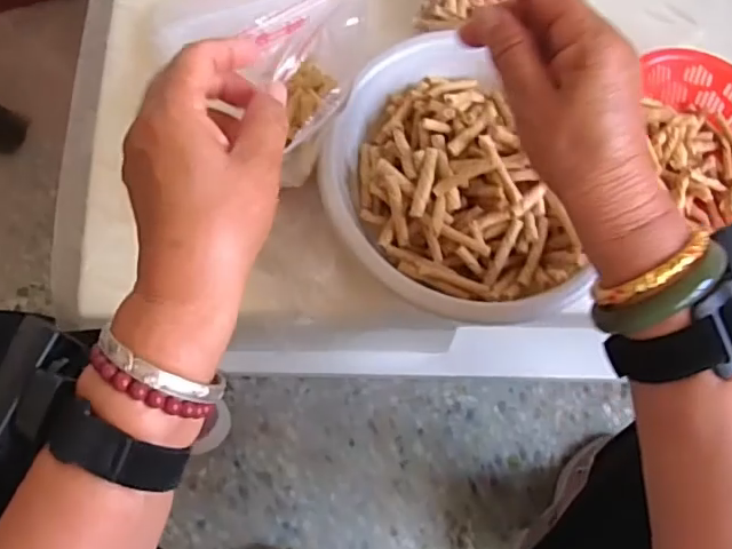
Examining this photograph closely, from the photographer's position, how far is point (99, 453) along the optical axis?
0.266m

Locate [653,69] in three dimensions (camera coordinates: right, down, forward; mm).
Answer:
(224, -160, 493)

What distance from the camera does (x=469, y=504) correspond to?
86.1 cm

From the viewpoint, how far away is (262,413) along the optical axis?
35.28 inches

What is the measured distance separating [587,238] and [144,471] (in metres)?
0.216

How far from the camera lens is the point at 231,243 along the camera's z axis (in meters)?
0.286

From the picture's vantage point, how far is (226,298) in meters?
0.290

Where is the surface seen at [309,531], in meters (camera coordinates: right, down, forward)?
(-0.066, 0.325, 0.852)

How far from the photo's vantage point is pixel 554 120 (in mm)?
285

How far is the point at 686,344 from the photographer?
285mm

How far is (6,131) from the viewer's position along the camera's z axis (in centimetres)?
99.3

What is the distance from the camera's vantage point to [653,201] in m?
0.293

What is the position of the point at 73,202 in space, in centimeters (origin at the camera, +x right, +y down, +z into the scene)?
(-22.0, -6.0, 50.6)
